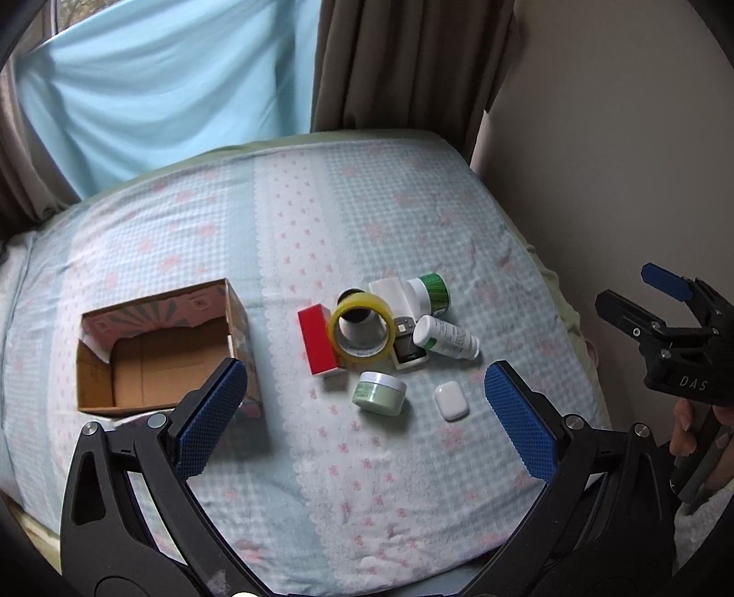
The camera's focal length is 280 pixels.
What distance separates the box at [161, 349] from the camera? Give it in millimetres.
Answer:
390 millimetres
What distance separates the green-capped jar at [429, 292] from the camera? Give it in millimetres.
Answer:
434 millimetres
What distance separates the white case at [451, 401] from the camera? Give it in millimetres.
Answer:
391 millimetres
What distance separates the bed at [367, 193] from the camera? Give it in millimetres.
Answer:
627 millimetres
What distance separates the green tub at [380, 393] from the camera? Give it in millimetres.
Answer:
347 millimetres
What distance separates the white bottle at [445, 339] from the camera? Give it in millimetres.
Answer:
406 millimetres
